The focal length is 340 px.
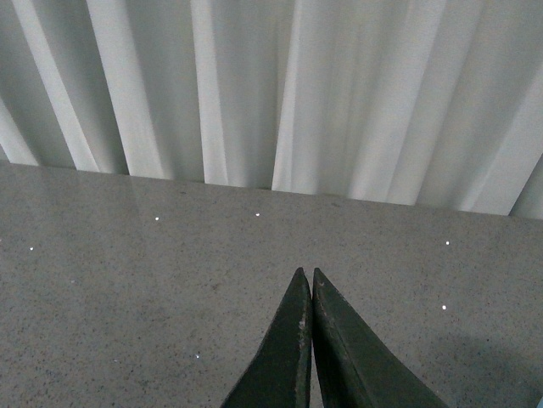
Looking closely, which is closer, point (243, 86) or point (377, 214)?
point (243, 86)

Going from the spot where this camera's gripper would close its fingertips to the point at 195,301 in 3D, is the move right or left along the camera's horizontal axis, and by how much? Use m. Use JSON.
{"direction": "left", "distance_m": 0.102}

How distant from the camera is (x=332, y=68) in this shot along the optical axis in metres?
0.503

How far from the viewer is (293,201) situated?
61.5 cm

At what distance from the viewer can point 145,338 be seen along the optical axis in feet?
1.217

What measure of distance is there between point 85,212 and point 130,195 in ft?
0.263

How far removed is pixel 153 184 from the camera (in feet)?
2.123

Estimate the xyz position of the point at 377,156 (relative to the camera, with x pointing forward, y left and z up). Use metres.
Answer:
(0.564, -0.177, 0.087)

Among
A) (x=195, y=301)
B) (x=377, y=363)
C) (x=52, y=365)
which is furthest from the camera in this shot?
(x=195, y=301)

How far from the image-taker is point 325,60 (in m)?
0.489

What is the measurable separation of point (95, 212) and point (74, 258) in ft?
0.385

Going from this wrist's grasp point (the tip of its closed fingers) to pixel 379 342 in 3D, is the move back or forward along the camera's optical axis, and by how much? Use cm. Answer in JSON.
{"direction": "back", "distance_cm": 3.2}

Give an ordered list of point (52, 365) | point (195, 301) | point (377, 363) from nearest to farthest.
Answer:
1. point (377, 363)
2. point (52, 365)
3. point (195, 301)

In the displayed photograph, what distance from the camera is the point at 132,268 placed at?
460 mm

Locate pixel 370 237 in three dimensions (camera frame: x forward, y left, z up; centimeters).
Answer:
(53.5, -15.7, -4.5)

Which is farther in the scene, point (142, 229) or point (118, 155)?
point (118, 155)

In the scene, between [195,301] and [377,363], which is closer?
[377,363]

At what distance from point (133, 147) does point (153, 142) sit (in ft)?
0.164

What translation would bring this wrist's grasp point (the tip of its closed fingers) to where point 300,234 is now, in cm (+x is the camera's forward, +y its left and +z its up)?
(43.5, -3.8, -1.8)

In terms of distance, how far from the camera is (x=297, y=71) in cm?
49.0

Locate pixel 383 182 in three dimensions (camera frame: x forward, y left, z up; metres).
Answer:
(0.594, -0.198, 0.047)

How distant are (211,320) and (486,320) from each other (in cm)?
33.2

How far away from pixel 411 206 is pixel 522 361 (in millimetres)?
303

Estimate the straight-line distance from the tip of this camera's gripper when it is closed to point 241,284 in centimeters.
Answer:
35.4

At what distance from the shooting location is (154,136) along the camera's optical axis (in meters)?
0.596

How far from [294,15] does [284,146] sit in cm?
19.8

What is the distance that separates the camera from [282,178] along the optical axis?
620mm
